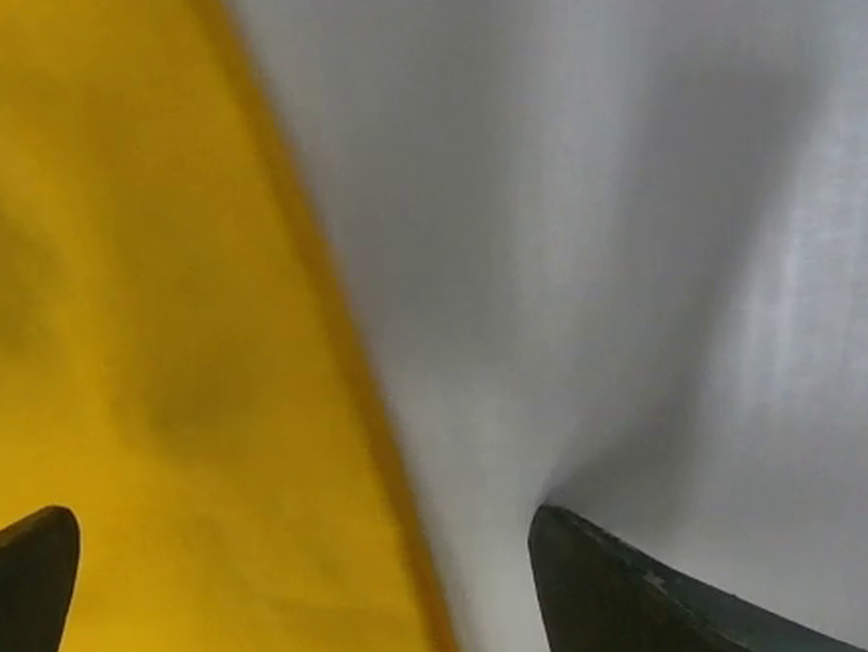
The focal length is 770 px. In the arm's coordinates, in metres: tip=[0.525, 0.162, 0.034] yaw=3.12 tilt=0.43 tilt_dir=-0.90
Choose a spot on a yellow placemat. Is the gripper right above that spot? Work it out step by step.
Yellow placemat: at (8, 257)
Spot straight below the gripper: (316, 484)
Gap right in the image ≈ -0.062 m
Gap up in the image ≈ 0.043 m
Image right, in the arm's axes = (cos(yaw), sin(yaw)) = (cos(3.12), sin(3.12)) = (-1.000, 0.022)
Image up, in the arm's axes = (-sin(yaw), cos(yaw)) = (-0.022, -1.000)
Move = gap right × image right + gap up × image up = -0.062 × (-1.000, 0.022) + 0.043 × (-0.022, -1.000) = (0.061, -0.044) m
Target = tip + move = (0.525, 0.162) + (0.061, -0.044) = (0.586, 0.118) m
Length of the move = √(0.061² + (-0.044)²) = 0.075 m
Lined up (within 0.02 m)? 0.075 ≥ 0.02, so no
